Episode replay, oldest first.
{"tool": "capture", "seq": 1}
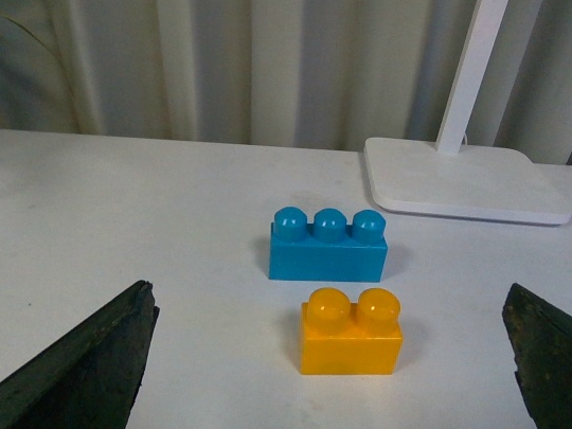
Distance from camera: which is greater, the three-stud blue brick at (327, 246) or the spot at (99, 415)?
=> The three-stud blue brick at (327, 246) is more distant.
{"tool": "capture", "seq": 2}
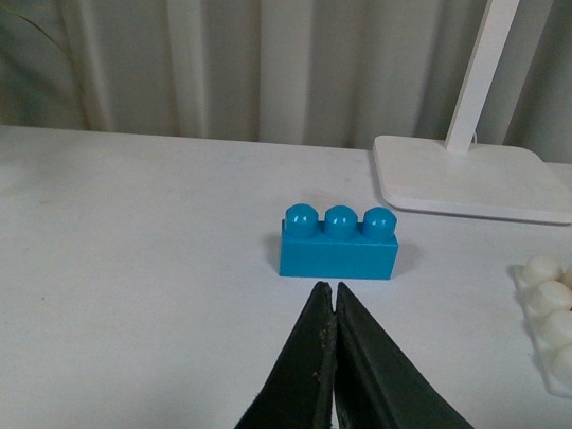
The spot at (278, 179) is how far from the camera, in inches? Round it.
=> Roughly 20 inches.
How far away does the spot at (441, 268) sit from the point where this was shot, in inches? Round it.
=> Looks like 15 inches.
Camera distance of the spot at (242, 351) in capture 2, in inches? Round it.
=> About 12 inches from the camera.
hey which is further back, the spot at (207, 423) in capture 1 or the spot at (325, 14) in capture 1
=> The spot at (325, 14) in capture 1, I'd say.
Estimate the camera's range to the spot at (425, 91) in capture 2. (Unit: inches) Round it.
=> Depth: 23 inches.
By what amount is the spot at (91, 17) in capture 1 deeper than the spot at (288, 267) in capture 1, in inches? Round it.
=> Around 8 inches deeper.
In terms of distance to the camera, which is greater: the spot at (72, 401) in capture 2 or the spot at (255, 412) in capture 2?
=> The spot at (72, 401) in capture 2 is the farther one.
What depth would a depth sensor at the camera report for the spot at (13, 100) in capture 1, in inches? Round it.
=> Maybe 24 inches.
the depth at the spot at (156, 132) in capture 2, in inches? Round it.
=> About 26 inches.
